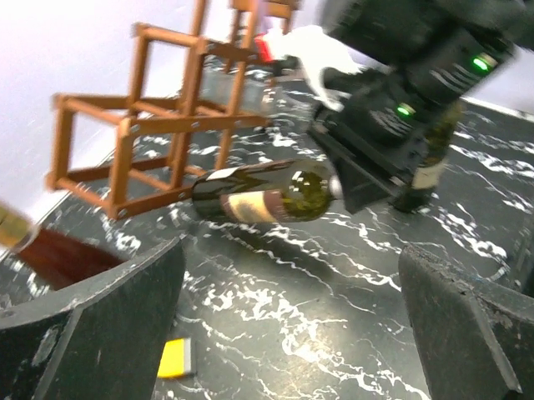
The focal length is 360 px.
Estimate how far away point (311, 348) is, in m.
0.47
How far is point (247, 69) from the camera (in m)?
0.56
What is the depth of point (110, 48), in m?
0.66
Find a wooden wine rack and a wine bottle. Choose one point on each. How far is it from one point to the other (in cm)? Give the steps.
Wooden wine rack: at (187, 114), depth ≈ 48.9 cm
Wine bottle: at (412, 199), depth ≈ 52.8 cm
Difference in the image plane ≈ 33.8 cm
Depth difference = 52.8 - 48.9 = 3.9 cm
Straight-line distance = sqrt(difference in the image plane^2 + depth difference^2) = sqrt(33.8^2 + 3.9^2) = 34.0 cm
